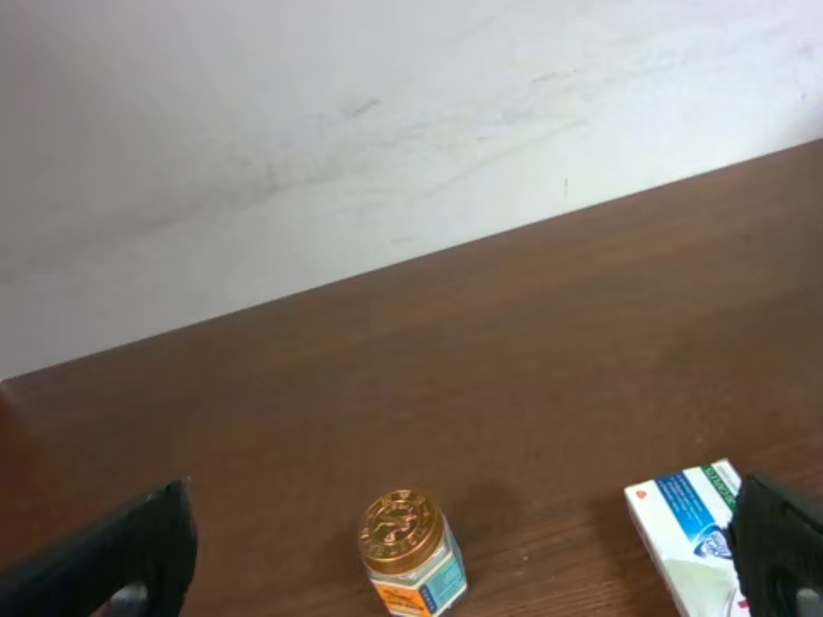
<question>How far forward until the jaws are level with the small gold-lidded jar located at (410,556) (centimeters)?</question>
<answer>9.4cm.</answer>
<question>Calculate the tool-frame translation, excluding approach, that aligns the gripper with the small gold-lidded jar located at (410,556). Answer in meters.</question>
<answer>0.024m to the left, 0.124m down.</answer>
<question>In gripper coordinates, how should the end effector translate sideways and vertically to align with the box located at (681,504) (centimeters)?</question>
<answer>9.5cm to the right, 11.3cm down.</answer>
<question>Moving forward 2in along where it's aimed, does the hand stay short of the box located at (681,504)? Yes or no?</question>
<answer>Yes.</answer>
